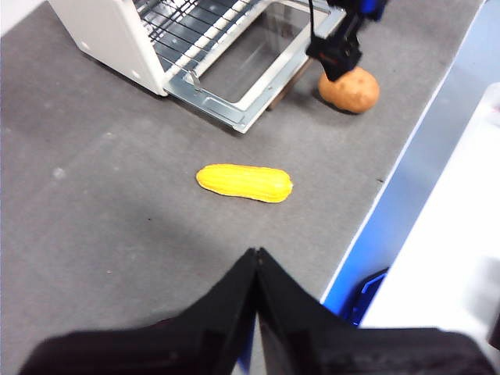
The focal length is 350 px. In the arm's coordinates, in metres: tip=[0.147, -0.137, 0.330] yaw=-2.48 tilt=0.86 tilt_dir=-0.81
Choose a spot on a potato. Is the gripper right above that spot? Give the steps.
Potato: pixel (349, 89)
Where the gripper would land: (291, 350)
Error right in the image: about 0.102 m
Error up in the image: about 0.338 m
Image right, in the arm's axes = (cos(yaw), sin(yaw)) = (cos(-2.48), sin(-2.48)) = (-0.789, -0.614)
Image up, in the arm's axes = (-sin(yaw), cos(yaw)) = (0.614, -0.789)
Move = error right * image right + error up * image up = 0.102 * (-0.789, -0.614) + 0.338 * (0.614, -0.789) = (0.127, -0.329) m
Target = tip + move = (0.147, -0.137) + (0.127, -0.329) = (0.274, -0.466) m
Distance to move = sqrt(0.127^2 + (-0.329)^2) = 0.353 m
Lined up (within 0.02 m)? 0.353 >= 0.02, so no
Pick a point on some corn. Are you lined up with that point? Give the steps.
Corn: pixel (244, 181)
Where the gripper would land: (291, 350)
Error right in the image: about -0.050 m
Error up in the image: about 0.200 m
Image right, in the arm's axes = (cos(yaw), sin(yaw)) = (cos(-2.48), sin(-2.48)) = (-0.789, -0.614)
Image up, in the arm's axes = (-sin(yaw), cos(yaw)) = (0.614, -0.789)
Move = error right * image right + error up * image up = -0.050 * (-0.789, -0.614) + 0.200 * (0.614, -0.789) = (0.162, -0.127) m
Target = tip + move = (0.147, -0.137) + (0.162, -0.127) = (0.309, -0.264) m
Distance to move = sqrt(0.162^2 + (-0.127)^2) = 0.206 m
Lined up (within 0.02 m)? 0.206 >= 0.02, so no
